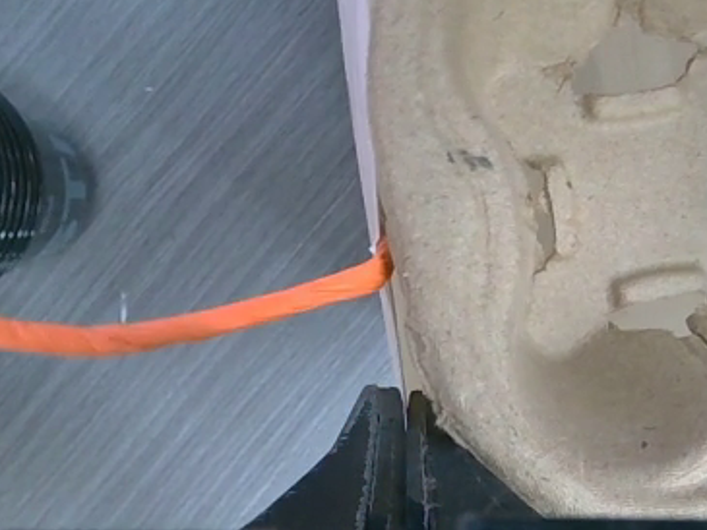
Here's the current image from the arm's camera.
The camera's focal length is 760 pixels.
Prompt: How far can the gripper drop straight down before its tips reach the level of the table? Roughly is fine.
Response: 0.24 metres.

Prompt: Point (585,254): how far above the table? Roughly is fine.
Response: 0.24 metres.

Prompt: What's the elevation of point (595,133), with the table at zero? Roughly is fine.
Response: 0.24 metres.

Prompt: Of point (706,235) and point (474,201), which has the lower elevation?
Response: Point (706,235).

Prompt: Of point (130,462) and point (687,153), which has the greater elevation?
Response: Point (687,153).

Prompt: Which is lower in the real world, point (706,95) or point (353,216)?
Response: Point (353,216).

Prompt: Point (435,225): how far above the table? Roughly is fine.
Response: 0.28 metres.

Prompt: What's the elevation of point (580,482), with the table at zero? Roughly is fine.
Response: 0.28 metres.

